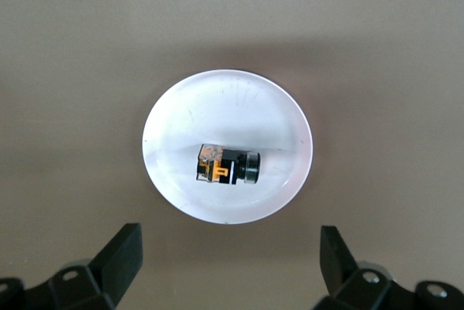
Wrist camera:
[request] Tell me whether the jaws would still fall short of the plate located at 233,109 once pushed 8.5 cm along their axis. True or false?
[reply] true
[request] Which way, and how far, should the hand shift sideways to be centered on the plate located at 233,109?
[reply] 1.0 cm to the left, approximately.
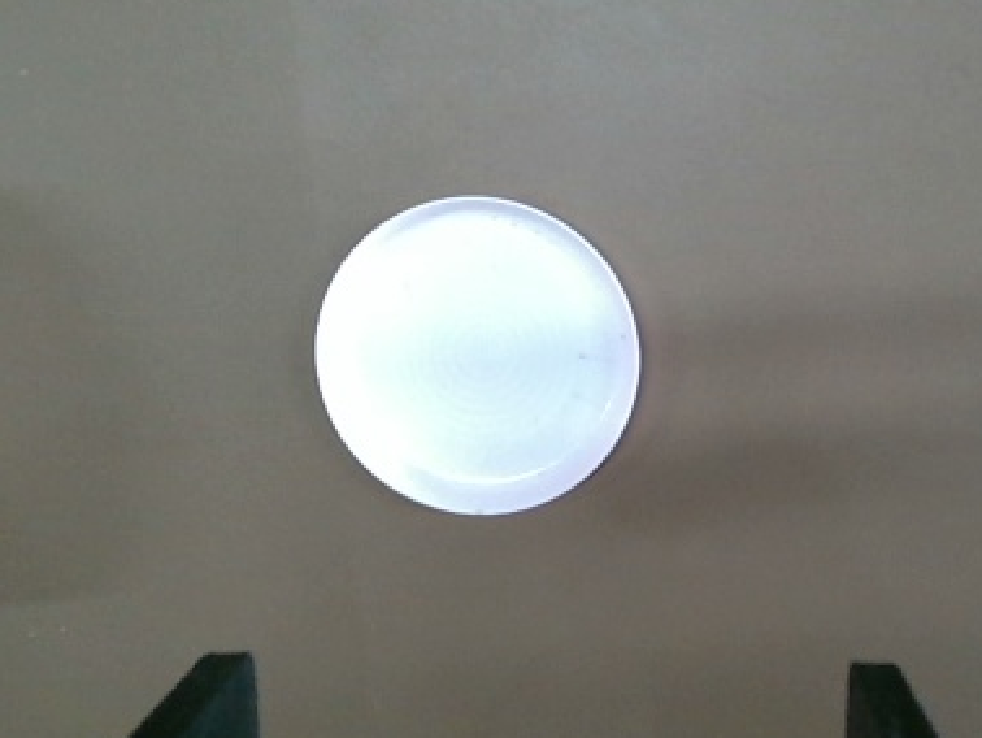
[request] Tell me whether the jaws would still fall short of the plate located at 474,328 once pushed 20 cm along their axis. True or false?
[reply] true
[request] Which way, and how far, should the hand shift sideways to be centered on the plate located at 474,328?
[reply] 7.4 cm to the left, approximately.
